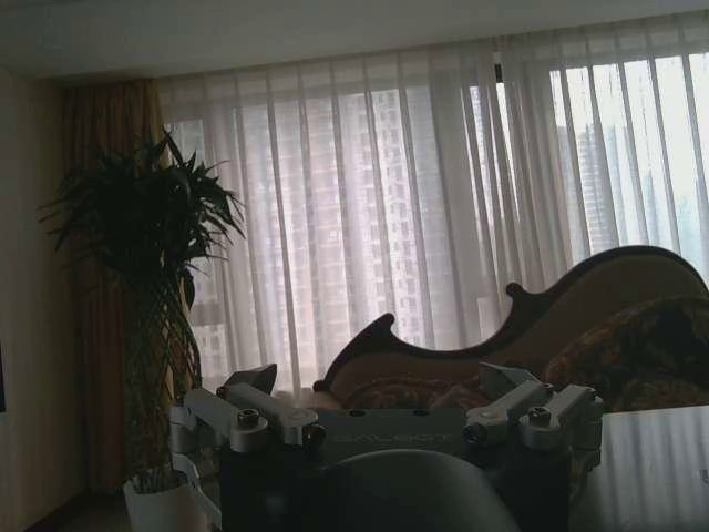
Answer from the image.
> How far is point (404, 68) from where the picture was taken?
Approx. 247.1 centimeters.
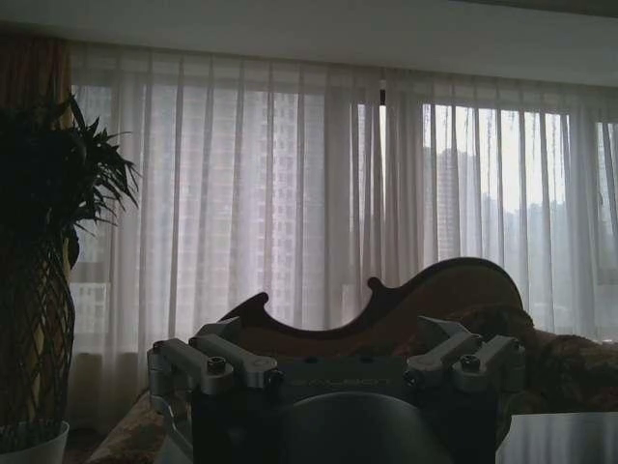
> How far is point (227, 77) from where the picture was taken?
Approx. 239.9 centimeters.
